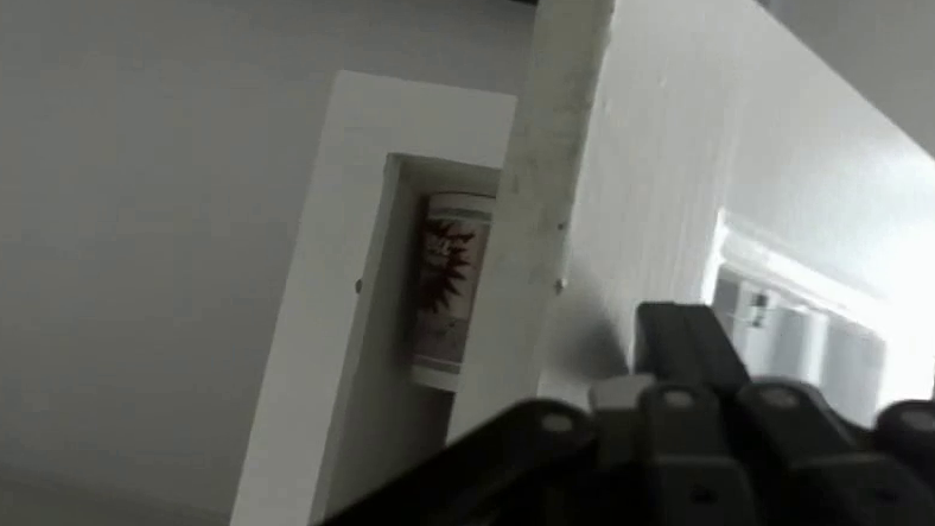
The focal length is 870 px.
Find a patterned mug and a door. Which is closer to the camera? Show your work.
Patterned mug: at (450, 287), depth ≈ 49.8 cm
Door: at (662, 121), depth ≈ 17.8 cm
Comparison: 17.8 < 49.8
Answer: door
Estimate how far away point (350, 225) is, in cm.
43.1
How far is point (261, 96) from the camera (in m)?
0.775
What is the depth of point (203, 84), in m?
0.785
